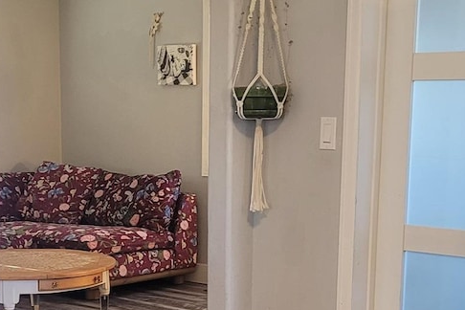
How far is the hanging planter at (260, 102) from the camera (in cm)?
347.1
